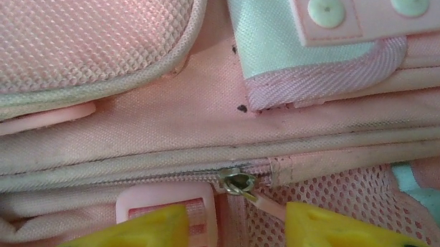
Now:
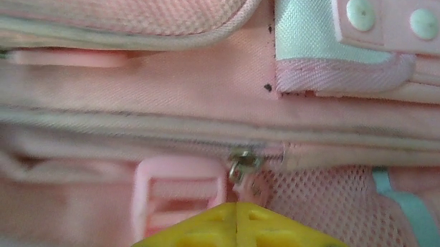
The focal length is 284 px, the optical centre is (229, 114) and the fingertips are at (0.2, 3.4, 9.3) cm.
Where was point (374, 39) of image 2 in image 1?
[349, 33]
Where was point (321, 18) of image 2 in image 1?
[279, 26]
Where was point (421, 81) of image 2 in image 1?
[416, 66]
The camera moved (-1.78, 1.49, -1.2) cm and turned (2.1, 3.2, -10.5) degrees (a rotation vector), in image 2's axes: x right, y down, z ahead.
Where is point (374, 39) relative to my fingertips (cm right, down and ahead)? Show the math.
In image 1: (349, 33)
Lens distortion: small
With the camera's turn undone = (349, 33) rotated by (-2.1, -3.2, 10.5) degrees = (341, 67)
Disparity in x = 341 - 374 = -33 px
Pixels from centre = 341 - 229 = 112 px
Depth = (focal length * move right - pixels from centre * move ahead) / disparity = (284 * (-1.78) - 112 * (-1.2)) / (-33) = (-505.52 - (-134.4)) / (-33) = -371.12 / (-33) = 11.2 cm
Right of the camera = (x - centre x) * depth / focal length = (374 - 229) * 11.2 / 284 = 5.7 cm
Down from the camera = (y - centre y) * depth / focal length = (39 - 114) * 11.2 / 284 = -3.0 cm
Offset = (right, down, depth) - fingertips = (5.7, -3.0, 11.2) - (0.2, 3.4, 9.3) = (5.5, -6.4, 1.9) cm
Between the fingers? no
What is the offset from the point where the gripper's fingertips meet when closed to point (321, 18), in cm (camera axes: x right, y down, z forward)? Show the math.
In image 1: (279, 26)
Lens distortion: small
With the camera's turn undone = (279, 26) rotated by (-2.1, -3.2, 10.5) degrees = (276, 47)
Disparity in x = 276 - 321 = -45 px
Pixels from centre = 276 - 229 = 47 px
Depth = (focal length * move right - pixels from centre * move ahead) / disparity = (284 * (-1.78) - 47 * (-1.2)) / (-45) = (-505.52 - (-56.4)) / (-45) = -449.12 / (-45) = 10.0 cm
Right of the camera = (x - centre x) * depth / focal length = (321 - 229) * 10.0 / 284 = 3.2 cm
Down from the camera = (y - centre y) * depth / focal length = (18 - 114) * 10.0 / 284 = -3.4 cm
Offset = (right, down, depth) - fingertips = (3.2, -3.4, 10.0) - (0.2, 3.4, 9.3) = (3.0, -6.8, 0.7) cm
Between the fingers? no
